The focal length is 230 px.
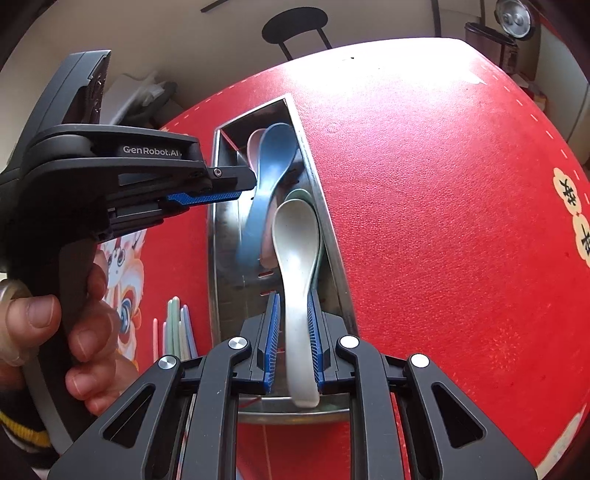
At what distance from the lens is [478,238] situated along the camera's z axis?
0.132 metres

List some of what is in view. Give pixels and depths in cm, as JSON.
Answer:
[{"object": "pale green spoon", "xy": [301, 194], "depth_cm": 16.1}, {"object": "white spoon", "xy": [297, 266], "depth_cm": 13.1}]

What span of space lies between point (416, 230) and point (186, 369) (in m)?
0.170

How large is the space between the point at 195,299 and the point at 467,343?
0.237 m

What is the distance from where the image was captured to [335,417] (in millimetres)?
97

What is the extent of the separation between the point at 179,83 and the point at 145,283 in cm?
111.9

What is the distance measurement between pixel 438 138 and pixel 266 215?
7.20 inches

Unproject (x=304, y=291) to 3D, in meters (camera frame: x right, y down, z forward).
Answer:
(0.007, 0.025, 0.120)

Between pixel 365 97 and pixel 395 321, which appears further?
pixel 365 97

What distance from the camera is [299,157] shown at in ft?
0.614

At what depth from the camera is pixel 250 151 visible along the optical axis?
219 millimetres

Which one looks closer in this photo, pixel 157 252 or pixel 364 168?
pixel 364 168

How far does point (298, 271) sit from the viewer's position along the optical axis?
5.07 inches

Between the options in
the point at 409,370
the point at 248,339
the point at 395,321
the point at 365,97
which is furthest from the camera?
the point at 365,97

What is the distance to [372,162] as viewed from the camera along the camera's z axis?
18.8 cm

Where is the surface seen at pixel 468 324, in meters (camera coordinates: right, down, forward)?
(0.125, 0.055, 0.116)

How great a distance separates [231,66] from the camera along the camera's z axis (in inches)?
32.13

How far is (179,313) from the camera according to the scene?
20.7 centimetres
